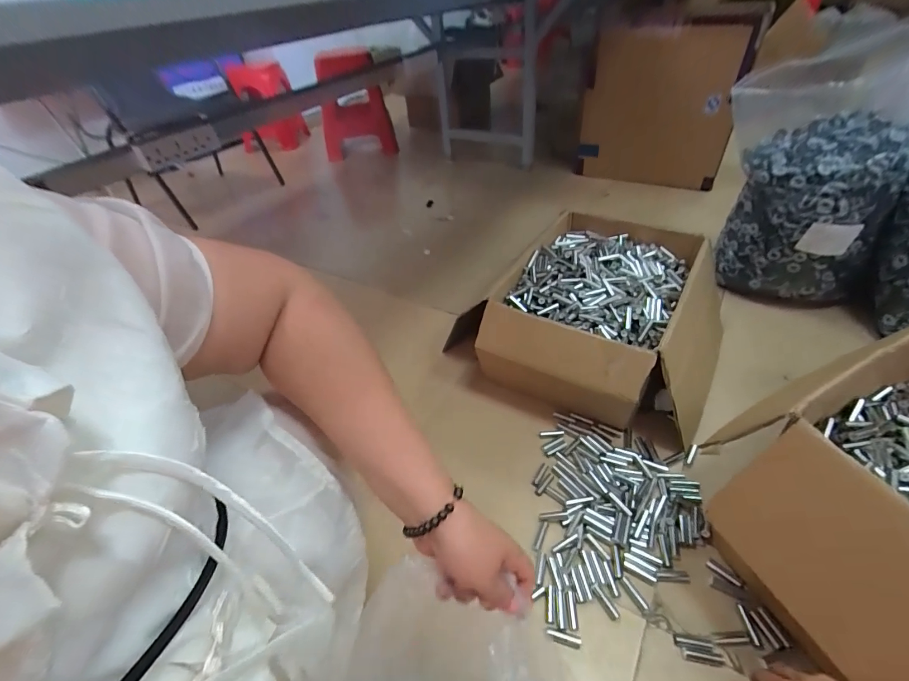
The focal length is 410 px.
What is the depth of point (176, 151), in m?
0.852
